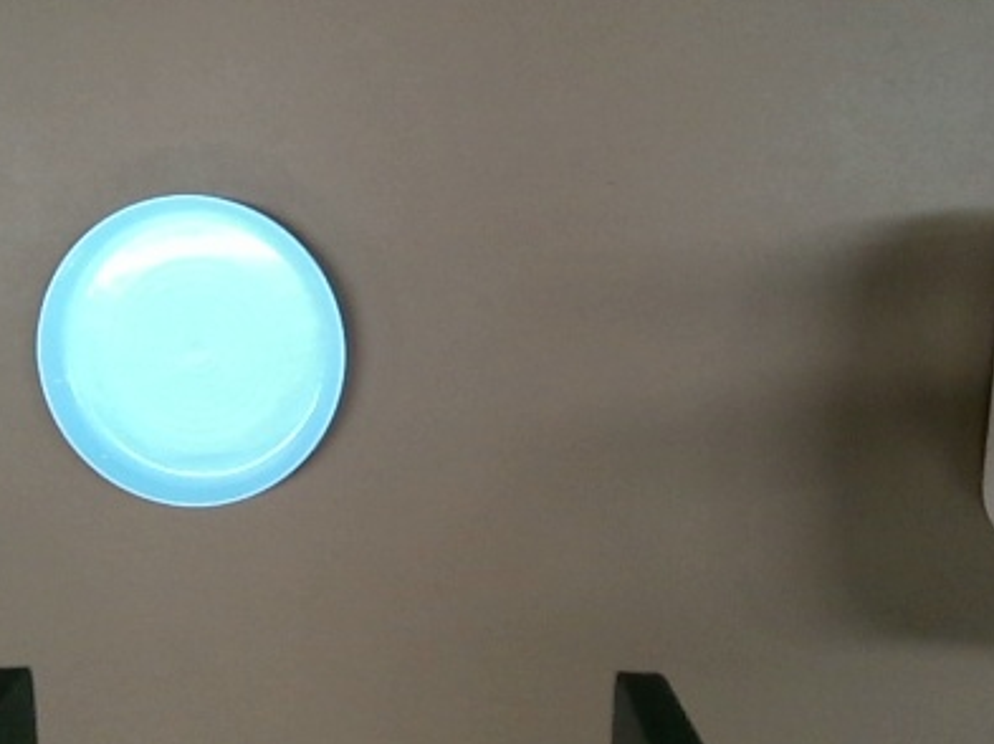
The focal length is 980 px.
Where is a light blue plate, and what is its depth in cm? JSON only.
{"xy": [193, 353], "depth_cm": 59.2}
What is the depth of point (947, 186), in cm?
55.8
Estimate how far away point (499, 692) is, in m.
0.609
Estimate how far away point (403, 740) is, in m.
0.617
